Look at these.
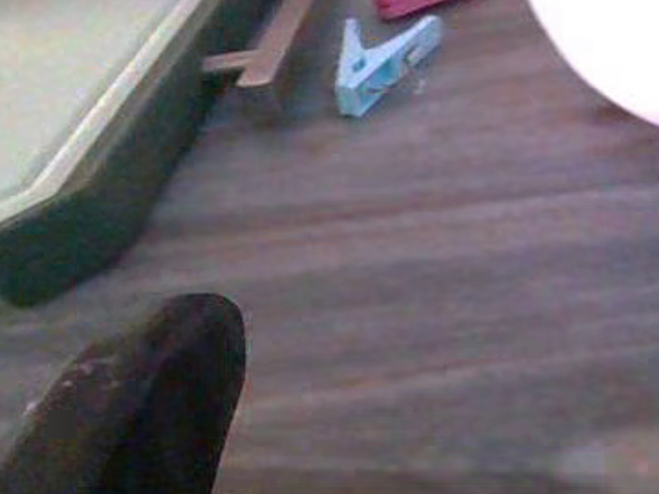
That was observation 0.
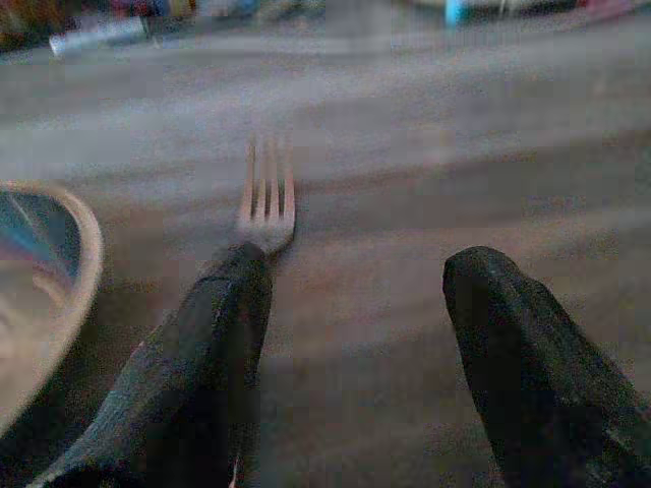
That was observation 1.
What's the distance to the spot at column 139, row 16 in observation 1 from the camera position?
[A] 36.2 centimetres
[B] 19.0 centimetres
A
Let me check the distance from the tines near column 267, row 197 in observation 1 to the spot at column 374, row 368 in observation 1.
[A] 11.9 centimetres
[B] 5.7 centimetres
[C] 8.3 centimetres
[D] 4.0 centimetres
C
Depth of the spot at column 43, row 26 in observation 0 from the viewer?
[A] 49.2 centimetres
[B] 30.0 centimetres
B
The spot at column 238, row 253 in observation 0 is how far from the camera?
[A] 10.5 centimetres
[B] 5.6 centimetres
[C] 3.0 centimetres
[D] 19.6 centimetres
D
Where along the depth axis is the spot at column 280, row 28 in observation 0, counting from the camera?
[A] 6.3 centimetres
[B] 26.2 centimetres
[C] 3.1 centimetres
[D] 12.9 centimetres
B
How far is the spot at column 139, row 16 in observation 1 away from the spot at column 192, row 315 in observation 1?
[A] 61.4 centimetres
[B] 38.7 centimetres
B
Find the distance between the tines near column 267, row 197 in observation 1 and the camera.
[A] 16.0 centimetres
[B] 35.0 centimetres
A
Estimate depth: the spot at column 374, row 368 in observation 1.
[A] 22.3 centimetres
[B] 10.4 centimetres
B
